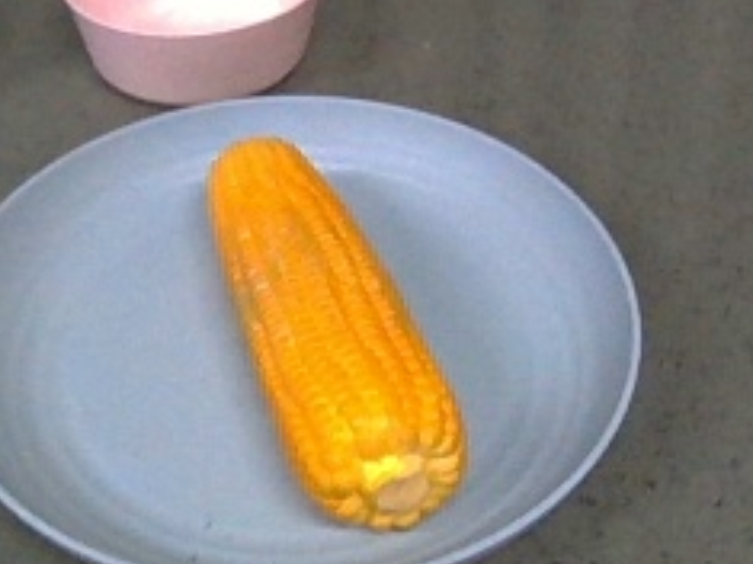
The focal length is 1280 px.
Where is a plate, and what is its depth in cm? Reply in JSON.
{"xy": [78, 389], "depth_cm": 40.9}
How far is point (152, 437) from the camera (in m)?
0.393
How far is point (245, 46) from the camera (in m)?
0.534
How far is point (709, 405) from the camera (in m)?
0.405
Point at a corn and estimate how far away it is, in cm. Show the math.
Pixel: (328, 328)
Opposite edges: (255, 368), (401, 295)
Size in the image = √((401 - 255)² + (368 - 295)²) = 163 px
True size ≈ 4.9 cm
Depth = focal length · true size / size in the image = 1280 · 4.9 / 163 = 38.5 cm
